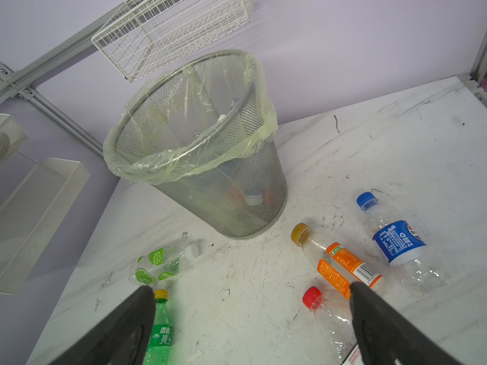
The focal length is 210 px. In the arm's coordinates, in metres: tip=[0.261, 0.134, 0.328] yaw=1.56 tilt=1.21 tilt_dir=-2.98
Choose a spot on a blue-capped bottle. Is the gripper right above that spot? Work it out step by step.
Blue-capped bottle: pixel (399, 242)
Spot straight below the gripper: (329, 337)
Error right in the picture ≈ 0.126 m
Error up in the picture ≈ 0.099 m
Picture right, in the arm's axes = (cos(yaw), sin(yaw)) = (cos(1.56), sin(1.56)) = (0.011, 1.000)
Picture up, in the arm's axes = (-sin(yaw), cos(yaw)) = (-1.000, 0.011)
Move = error right × picture right + error up × picture up = 0.126 × (0.011, 1.000) + 0.099 × (-1.000, 0.011) = (-0.098, 0.127) m
Goal = tip + move = (0.261, 0.134) + (-0.098, 0.127) = (0.163, 0.261) m
Length of the move = √((-0.098)² + 0.127²) = 0.160 m
Lined up (within 0.02 m)? 0.160 ≥ 0.02, so no
